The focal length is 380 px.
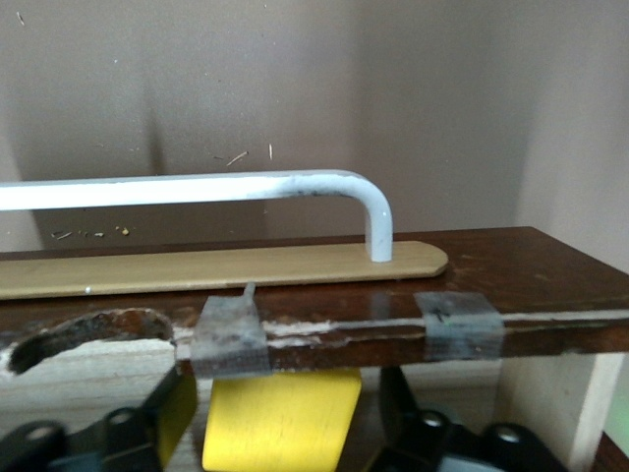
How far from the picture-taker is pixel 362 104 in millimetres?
259

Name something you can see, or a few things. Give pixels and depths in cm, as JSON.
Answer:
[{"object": "handle", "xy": [246, 192], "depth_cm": 11.7}, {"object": "pale backing strip", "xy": [227, 268], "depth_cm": 12.5}, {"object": "small bright yellow cube", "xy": [281, 418], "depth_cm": 14.6}]

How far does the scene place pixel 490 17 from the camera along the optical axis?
243mm

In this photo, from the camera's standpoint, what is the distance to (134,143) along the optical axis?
260 millimetres

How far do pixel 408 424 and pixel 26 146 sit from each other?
0.293 m

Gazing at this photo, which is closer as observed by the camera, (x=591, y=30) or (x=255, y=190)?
(x=255, y=190)

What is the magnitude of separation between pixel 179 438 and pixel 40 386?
3.68 inches

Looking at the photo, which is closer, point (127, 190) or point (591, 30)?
point (127, 190)

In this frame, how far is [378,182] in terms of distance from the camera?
0.278m

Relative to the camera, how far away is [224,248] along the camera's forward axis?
14.2 centimetres

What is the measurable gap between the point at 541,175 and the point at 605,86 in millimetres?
71

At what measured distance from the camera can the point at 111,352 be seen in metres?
0.174

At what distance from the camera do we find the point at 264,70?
0.813 feet

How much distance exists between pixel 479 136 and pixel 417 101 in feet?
0.172

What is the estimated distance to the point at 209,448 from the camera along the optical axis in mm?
149

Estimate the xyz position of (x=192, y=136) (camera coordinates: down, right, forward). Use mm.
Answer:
(-70, -86, 260)

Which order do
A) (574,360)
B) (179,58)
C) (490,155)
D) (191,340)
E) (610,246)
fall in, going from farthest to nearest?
(610,246), (490,155), (179,58), (574,360), (191,340)

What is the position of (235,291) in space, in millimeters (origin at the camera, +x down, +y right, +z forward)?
(17, -25, 117)
